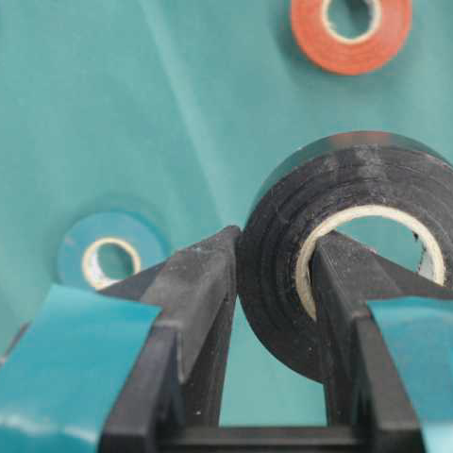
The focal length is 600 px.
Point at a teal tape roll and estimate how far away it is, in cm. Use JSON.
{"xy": [124, 230], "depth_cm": 39.9}
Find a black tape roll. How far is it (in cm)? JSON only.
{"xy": [374, 174], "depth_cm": 13.5}
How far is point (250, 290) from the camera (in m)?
0.15
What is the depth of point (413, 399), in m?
0.07
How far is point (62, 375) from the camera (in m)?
0.07
